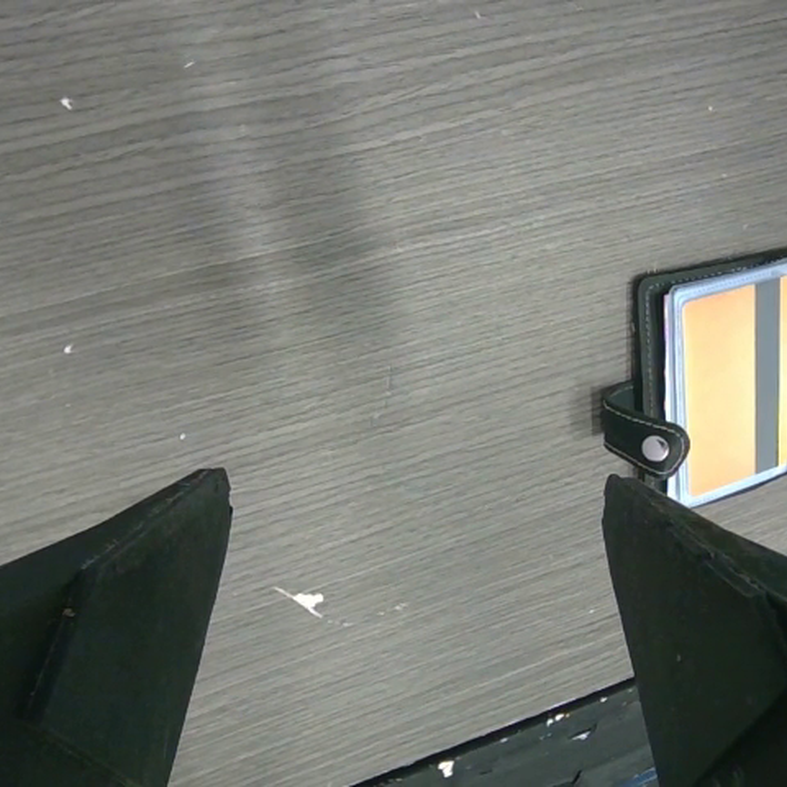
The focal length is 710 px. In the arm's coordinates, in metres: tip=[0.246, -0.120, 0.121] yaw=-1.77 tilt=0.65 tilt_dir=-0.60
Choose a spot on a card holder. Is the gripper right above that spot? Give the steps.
Card holder: at (786, 336)
Spot straight below the gripper: (325, 366)
Gap right in the image ≈ 0.190 m
Gap up in the image ≈ 0.003 m
Image right, in the arm's axes = (cos(yaw), sin(yaw)) = (cos(-1.77), sin(-1.77)) = (-0.198, -0.980)
Image up, in the arm's axes = (-sin(yaw), cos(yaw)) = (0.980, -0.198)
Move = gap right × image right + gap up × image up = 0.190 × (-0.198, -0.980) + 0.003 × (0.980, -0.198) = (-0.035, -0.187) m
New position = tip + move = (0.246, -0.120) + (-0.035, -0.187) = (0.211, -0.307) m
Length of the move = √((-0.035)² + (-0.187)²) = 0.190 m
Lined up (within 0.02 m)? 0.190 ≥ 0.02, so no
